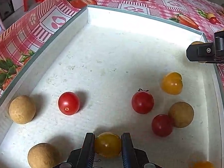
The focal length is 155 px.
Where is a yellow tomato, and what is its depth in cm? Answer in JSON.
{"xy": [108, 145], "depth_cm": 10.8}
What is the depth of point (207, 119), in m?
0.150
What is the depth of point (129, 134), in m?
0.114
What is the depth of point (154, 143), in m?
0.132
